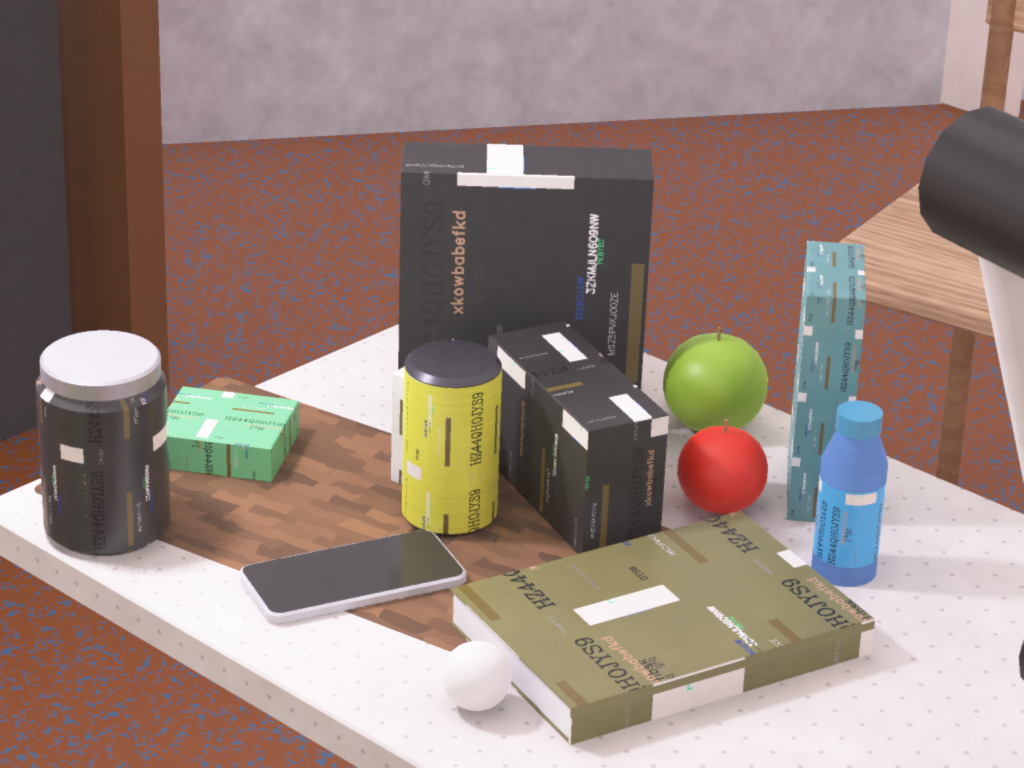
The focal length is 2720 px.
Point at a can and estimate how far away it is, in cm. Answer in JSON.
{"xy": [451, 437], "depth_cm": 182.6}
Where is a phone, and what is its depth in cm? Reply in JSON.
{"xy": [351, 576], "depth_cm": 180.0}
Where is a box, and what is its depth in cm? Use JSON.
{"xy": [579, 438], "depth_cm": 181.5}
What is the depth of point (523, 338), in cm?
191.9
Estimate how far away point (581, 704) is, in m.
1.644
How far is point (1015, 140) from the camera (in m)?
1.259
